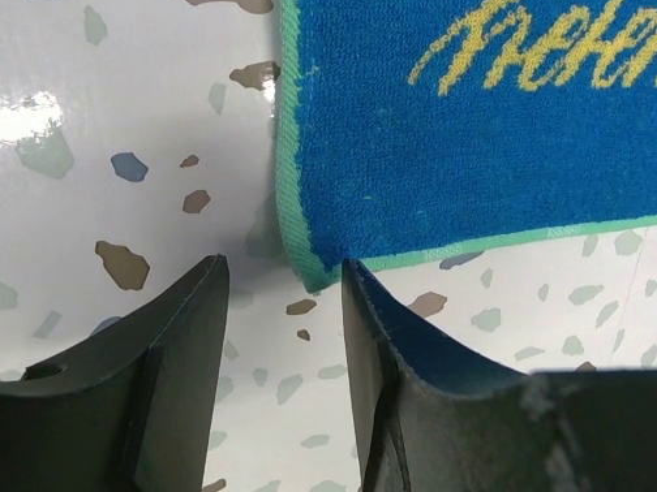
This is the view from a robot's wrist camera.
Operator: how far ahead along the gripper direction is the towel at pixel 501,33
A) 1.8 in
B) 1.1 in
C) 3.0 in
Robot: A
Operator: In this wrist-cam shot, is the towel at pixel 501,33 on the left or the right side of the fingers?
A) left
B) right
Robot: B
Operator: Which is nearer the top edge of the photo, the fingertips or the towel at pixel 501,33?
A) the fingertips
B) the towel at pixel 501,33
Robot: B
